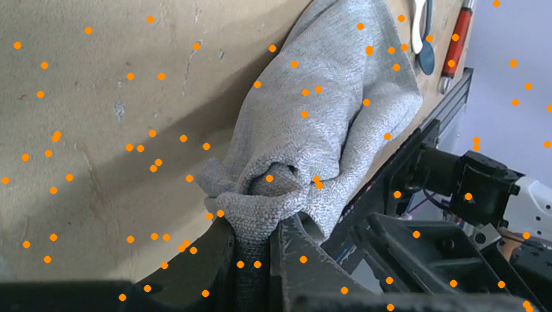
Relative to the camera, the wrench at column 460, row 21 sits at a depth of 622 millimeters.
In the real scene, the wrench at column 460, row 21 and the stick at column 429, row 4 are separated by 177 millimeters, point to point.
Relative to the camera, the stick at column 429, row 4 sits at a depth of 480 millimeters.
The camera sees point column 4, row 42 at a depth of 148 millimeters.
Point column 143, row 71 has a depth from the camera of 199 millimeters.
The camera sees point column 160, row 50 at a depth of 203 millimeters.
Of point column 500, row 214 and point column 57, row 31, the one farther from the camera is point column 500, row 214.
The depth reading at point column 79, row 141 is 185 millimeters.
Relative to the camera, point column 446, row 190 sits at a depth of 584 millimeters.
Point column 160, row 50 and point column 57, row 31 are 51 millimeters apart.
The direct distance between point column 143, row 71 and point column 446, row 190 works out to 498 millimeters.
